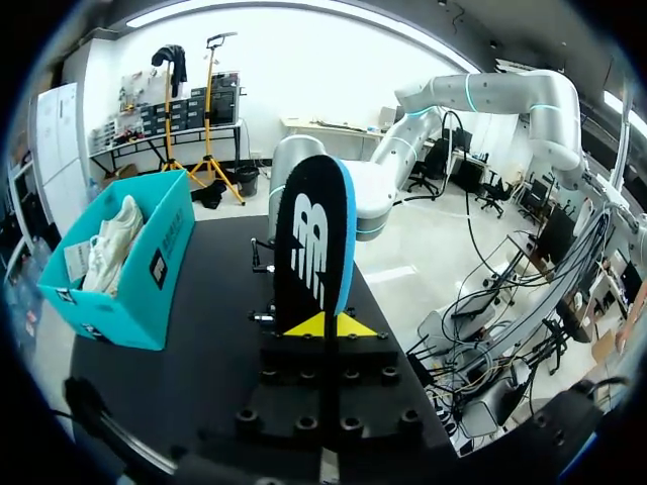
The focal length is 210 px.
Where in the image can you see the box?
[142, 262]

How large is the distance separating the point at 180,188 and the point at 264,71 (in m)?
2.599

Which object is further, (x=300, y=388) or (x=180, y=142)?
(x=180, y=142)

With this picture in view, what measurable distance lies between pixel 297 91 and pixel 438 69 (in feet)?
8.287

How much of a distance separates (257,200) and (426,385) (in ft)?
7.085

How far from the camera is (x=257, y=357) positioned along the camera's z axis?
280 millimetres

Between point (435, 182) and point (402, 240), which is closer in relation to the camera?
point (402, 240)

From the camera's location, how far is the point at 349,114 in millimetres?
2773

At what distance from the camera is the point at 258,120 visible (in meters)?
2.434

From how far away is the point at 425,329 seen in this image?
0.949 m

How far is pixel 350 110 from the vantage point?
8.996ft

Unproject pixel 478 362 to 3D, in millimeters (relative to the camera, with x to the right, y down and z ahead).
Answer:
(727, 625, 717)

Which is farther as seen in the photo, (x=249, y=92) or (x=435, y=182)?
(x=435, y=182)

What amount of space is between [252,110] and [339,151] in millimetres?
1447

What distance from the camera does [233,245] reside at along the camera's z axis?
476 mm

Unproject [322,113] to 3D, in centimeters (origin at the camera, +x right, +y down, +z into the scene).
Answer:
(-11.3, -172.2, 265.7)

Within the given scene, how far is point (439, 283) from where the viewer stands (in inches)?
61.17

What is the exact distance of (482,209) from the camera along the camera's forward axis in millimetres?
3159
